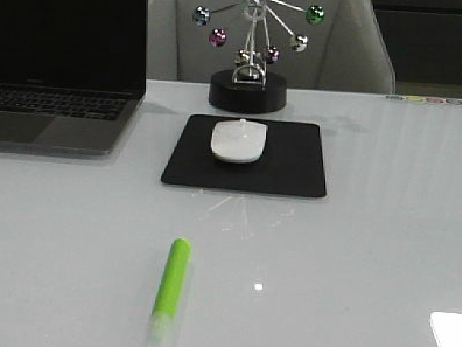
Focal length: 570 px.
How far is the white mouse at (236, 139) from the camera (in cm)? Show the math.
True span ≈ 5.6 cm
Opposite edges: (211, 137), (263, 143)
Span in pixels = √((263 − 211)² + (143 − 137)²) = 52 px
Distance = focal length × true span ÷ span in pixels = 570 × 5.6 ÷ 52 = 61.4 cm
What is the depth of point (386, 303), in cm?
41.8
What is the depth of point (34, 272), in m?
0.43
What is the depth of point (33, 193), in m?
0.54
